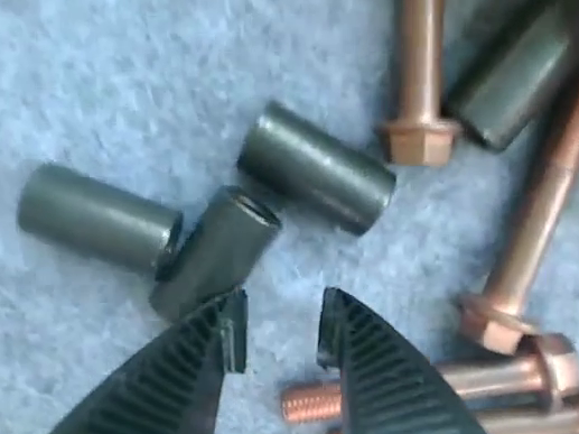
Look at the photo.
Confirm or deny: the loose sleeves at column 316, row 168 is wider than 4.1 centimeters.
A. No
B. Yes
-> A.
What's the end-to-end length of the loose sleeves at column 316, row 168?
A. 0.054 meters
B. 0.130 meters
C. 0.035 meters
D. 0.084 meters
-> C.
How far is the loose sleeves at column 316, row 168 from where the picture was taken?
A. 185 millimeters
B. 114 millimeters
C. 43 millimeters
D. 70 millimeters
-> B.
